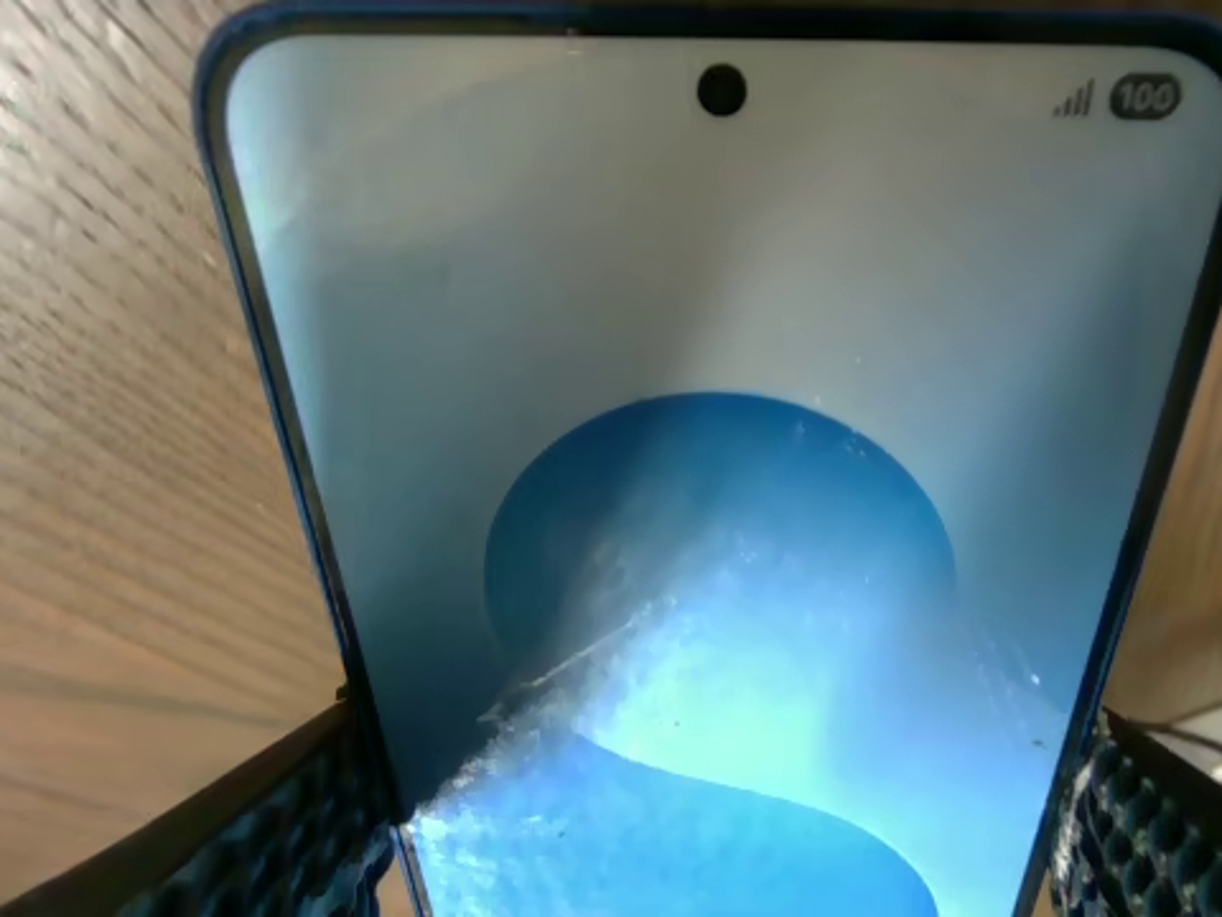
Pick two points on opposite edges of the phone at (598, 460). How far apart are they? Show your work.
Real size ≈ 7.6 cm
Endpoints: (289, 459), (1170, 464)
Apparent size = √((1170 − 289)² + (464 − 459)²) = 881 px
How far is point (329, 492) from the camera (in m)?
0.074
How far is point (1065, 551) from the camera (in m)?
0.074
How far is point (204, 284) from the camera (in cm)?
11.6
